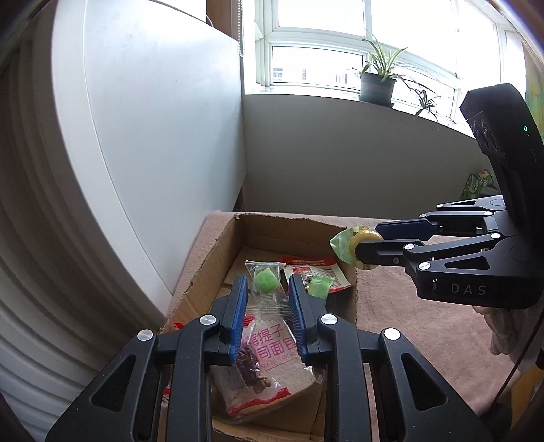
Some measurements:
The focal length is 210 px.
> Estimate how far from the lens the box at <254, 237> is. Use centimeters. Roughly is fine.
Looks like 32 centimeters.
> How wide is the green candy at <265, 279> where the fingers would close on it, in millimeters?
Somewhere near 13 millimeters.
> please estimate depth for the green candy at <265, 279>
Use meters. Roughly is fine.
Somewhere near 0.12 meters.
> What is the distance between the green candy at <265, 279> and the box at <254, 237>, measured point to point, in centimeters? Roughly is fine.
Best guess: 20 centimeters.
